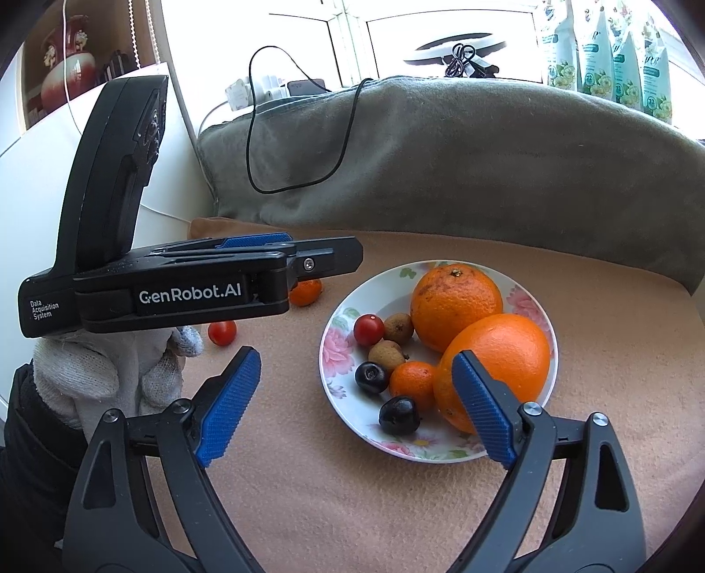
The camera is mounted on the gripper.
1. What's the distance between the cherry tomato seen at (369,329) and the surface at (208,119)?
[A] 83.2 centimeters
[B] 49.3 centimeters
B
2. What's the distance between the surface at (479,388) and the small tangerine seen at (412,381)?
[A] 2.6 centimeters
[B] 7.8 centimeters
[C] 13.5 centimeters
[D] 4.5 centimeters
B
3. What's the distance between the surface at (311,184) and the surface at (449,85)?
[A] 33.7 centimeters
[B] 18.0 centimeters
B
